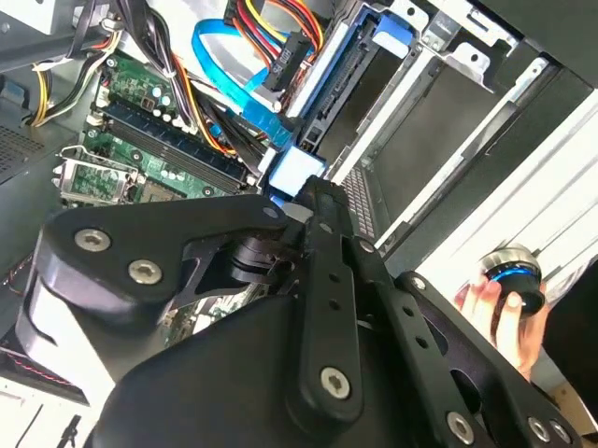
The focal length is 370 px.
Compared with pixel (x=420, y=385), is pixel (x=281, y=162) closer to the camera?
No

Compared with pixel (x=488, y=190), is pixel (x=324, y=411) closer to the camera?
Yes

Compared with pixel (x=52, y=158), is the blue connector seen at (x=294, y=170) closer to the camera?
Yes

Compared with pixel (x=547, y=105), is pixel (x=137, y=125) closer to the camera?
No

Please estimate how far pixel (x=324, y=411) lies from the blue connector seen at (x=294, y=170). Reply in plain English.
160 millimetres or so.

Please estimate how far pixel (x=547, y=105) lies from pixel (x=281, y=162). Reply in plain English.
Close to 128 millimetres.

